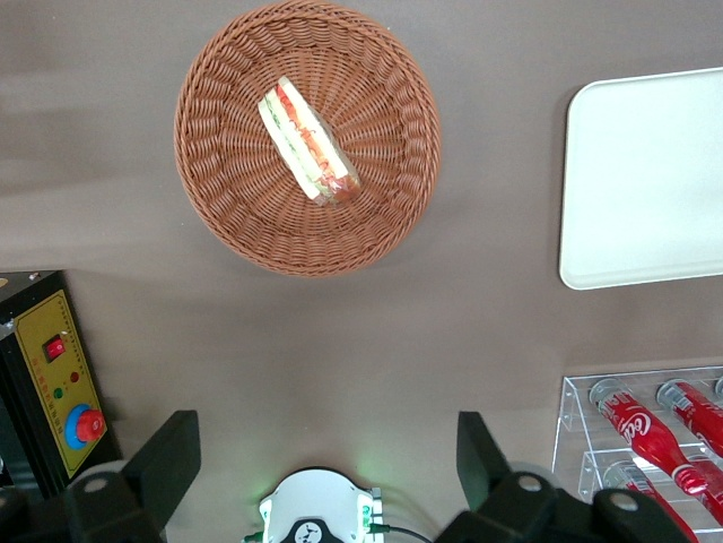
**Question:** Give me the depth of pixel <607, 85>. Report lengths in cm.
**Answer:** From the lens, pixel <607, 85> is about 51.6cm away.

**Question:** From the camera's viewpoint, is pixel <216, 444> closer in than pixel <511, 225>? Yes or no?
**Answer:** No.

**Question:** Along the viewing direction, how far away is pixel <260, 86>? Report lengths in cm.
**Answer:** Pixel <260, 86> lies at roughly 49.7cm from the camera.

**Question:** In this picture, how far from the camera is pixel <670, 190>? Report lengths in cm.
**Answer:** Pixel <670, 190> is at a depth of 56.4cm.

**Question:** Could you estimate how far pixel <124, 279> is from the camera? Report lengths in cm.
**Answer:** The distance from the camera to pixel <124, 279> is 58.8cm.

